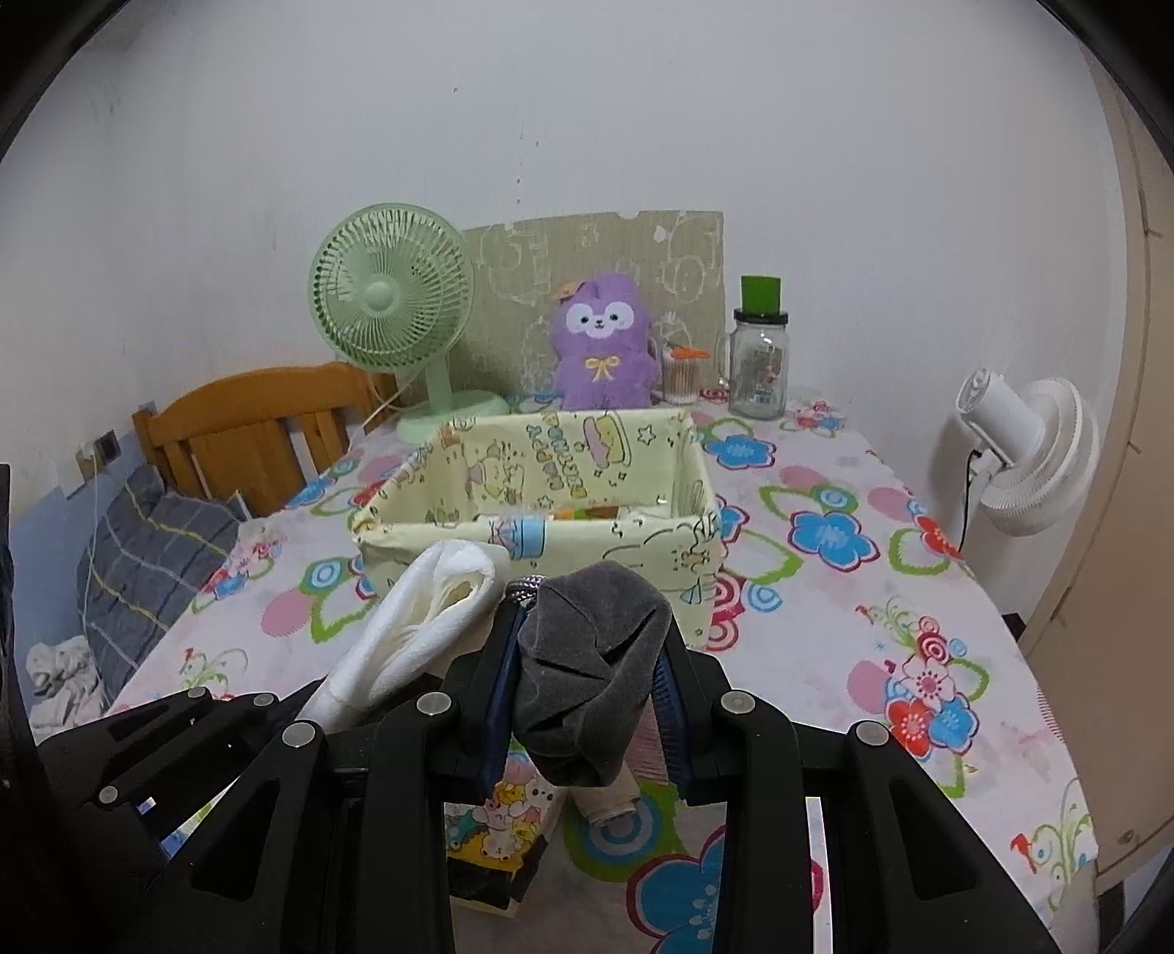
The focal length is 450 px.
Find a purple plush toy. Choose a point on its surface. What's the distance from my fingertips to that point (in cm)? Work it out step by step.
Where the fingertips would meet: pixel (587, 627), depth ≈ 12.9 cm
Purple plush toy: pixel (601, 332), depth ≈ 56.1 cm
Ahead = object depth − fingertip depth = 56.1 − 12.9 = 43.2 cm
Right of the fingertips ≈ 2.2 cm
Down from the fingertips ≈ -25.9 cm
Distance = √(ahead² + right² + down²) = √(43.2² + 2.2² + (-25.9)²) = 50.4 cm
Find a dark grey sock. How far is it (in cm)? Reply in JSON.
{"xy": [596, 624], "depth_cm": 9.4}
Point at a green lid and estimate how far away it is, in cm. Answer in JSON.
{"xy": [760, 289], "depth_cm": 47.8}
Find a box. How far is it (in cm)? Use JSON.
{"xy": [507, 481], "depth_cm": 36.5}
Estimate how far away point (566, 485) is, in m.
0.359
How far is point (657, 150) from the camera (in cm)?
50.2
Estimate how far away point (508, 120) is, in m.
0.491
